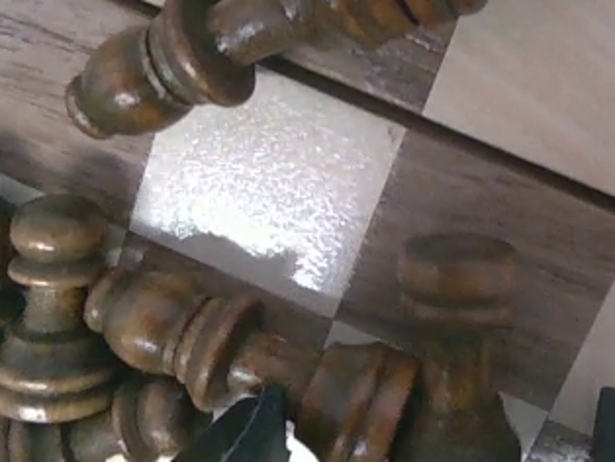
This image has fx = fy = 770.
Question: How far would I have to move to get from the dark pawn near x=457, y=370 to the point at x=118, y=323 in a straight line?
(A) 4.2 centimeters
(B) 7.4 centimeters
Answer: (A) 4.2 centimeters

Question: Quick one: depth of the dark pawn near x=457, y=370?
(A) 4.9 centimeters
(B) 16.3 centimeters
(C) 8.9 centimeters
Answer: (C) 8.9 centimeters

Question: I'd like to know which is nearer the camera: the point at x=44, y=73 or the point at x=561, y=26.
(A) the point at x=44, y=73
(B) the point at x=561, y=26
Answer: (B) the point at x=561, y=26

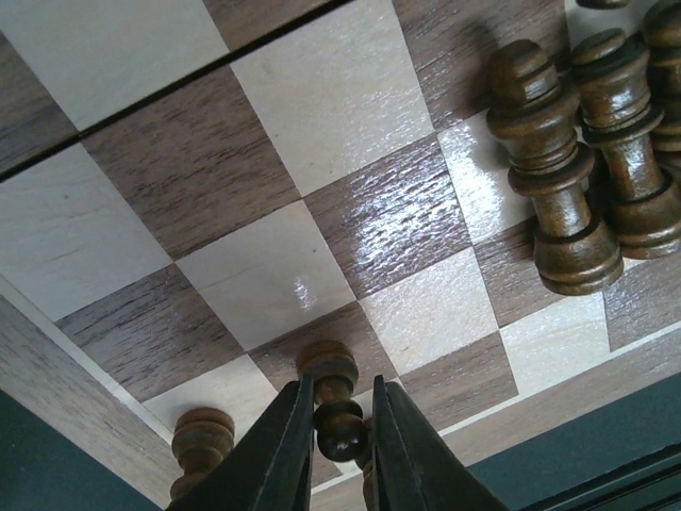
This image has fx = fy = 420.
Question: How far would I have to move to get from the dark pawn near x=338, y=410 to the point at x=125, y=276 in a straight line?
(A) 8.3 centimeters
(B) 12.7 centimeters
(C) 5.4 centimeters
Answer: (C) 5.4 centimeters

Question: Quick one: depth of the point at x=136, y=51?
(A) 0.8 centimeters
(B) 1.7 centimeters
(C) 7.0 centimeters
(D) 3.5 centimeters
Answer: (C) 7.0 centimeters

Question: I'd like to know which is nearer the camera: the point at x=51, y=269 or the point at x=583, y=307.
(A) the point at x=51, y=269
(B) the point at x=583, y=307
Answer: (A) the point at x=51, y=269

